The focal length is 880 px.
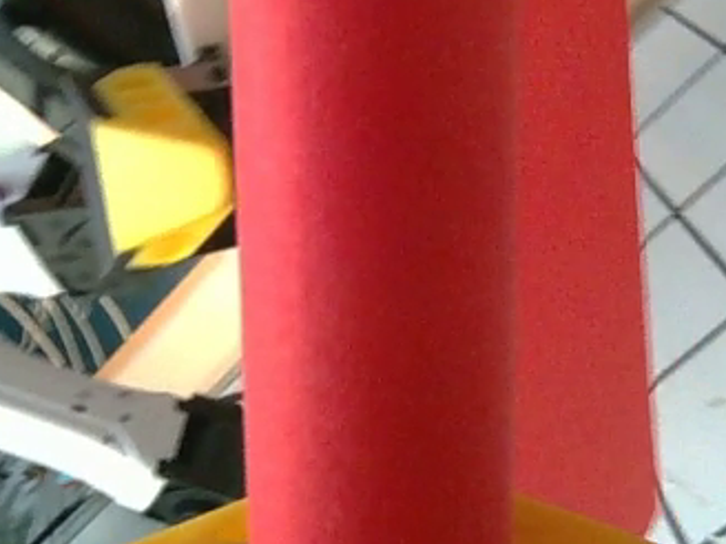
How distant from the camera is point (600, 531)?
78 mm

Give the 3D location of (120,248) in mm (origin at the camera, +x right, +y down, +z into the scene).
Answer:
(-61, -6, 220)

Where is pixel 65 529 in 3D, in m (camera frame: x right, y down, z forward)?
(-0.359, 0.309, 1.072)

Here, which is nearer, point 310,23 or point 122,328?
point 310,23

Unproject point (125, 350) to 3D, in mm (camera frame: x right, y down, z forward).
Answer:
(-252, 82, 931)

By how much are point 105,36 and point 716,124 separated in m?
0.419

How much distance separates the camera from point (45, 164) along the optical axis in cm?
39.7

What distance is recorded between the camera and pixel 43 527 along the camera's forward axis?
1129mm

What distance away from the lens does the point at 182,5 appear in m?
0.287

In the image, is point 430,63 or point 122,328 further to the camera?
point 122,328

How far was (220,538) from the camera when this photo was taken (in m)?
0.078

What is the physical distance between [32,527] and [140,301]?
1.470 feet

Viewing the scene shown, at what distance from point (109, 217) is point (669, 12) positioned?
599mm

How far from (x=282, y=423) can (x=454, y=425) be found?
0.41 inches

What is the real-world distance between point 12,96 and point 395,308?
34.0cm

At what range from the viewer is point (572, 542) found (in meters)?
0.076

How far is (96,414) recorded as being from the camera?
560 mm

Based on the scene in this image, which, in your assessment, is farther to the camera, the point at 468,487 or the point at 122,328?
the point at 122,328

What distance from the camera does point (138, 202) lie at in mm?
214

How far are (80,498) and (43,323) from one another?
0.310 m

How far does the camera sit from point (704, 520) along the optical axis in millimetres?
435
